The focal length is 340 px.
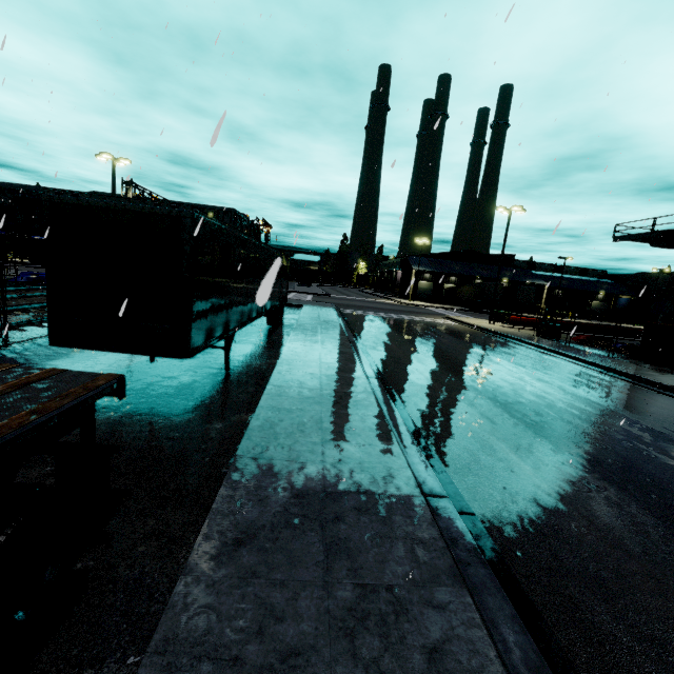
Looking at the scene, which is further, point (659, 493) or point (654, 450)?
point (654, 450)

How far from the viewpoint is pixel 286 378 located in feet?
27.5

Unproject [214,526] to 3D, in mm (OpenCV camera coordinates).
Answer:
(-1244, 1916, 3416)

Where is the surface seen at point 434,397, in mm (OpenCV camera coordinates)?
(2613, 1624, 9039)

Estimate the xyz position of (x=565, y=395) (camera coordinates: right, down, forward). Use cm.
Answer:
(721, 185, 1066)

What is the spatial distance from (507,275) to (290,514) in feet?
214

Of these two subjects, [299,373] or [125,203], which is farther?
[299,373]

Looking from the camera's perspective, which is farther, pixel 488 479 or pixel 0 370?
pixel 488 479

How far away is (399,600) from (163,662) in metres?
1.78

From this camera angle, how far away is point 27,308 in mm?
13047

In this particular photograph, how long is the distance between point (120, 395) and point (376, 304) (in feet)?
130

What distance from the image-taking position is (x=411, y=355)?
1416cm

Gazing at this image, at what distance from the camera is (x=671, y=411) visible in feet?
33.6

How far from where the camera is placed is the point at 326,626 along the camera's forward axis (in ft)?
8.41

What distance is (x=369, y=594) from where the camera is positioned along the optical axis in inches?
113

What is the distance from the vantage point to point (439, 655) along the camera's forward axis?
2.44 meters

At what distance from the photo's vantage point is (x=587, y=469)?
603 centimetres

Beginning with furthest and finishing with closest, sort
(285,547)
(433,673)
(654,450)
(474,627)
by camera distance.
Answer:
(654,450)
(285,547)
(474,627)
(433,673)

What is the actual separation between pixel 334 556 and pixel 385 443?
2.52m

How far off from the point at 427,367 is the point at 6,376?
11165mm

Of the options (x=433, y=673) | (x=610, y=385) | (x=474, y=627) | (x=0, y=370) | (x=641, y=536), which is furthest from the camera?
(x=610, y=385)

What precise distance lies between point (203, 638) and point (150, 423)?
4717mm

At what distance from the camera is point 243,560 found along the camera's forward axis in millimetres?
3051
